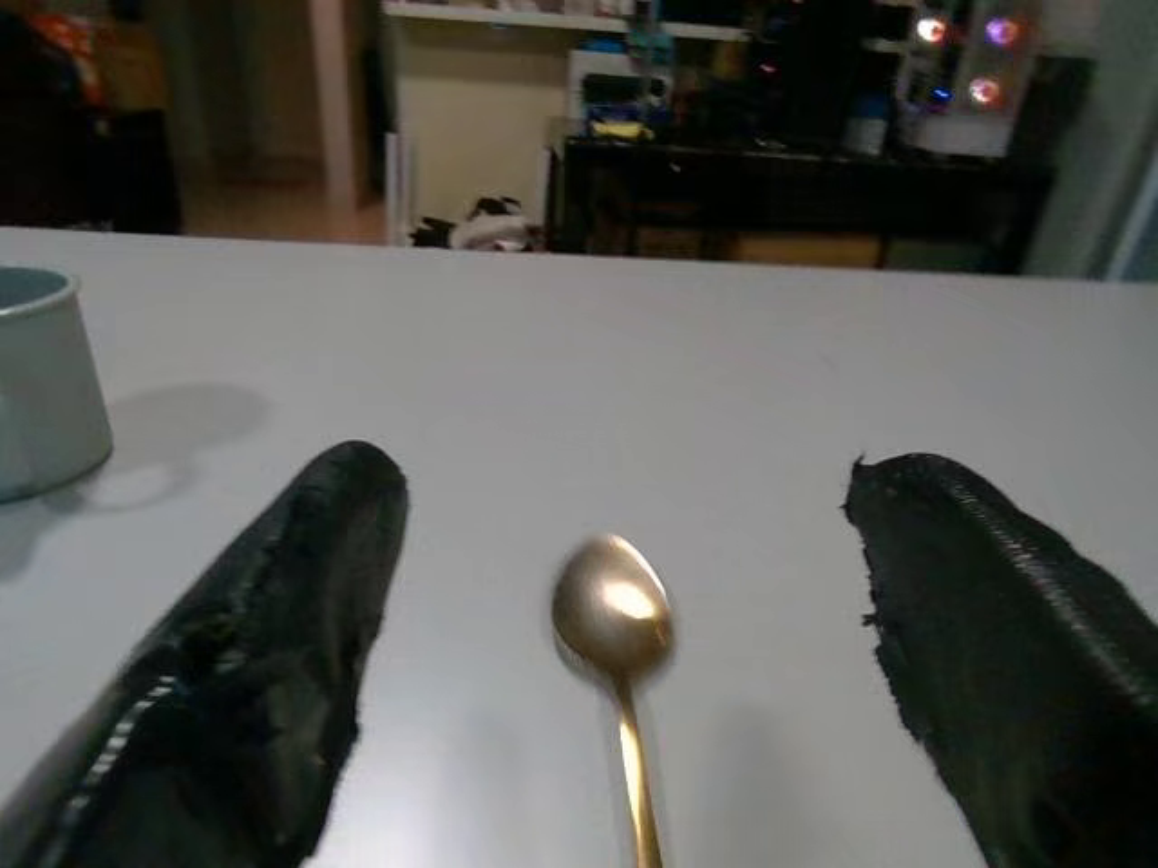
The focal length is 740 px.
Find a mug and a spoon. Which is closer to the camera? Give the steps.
Mug: at (55, 420), depth ≈ 28.5 cm
Spoon: at (608, 606), depth ≈ 22.8 cm
Compare the depths: 22.8 < 28.5
Closer: spoon
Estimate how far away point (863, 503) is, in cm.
10.3
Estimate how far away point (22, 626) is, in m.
0.228
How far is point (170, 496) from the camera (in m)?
0.295
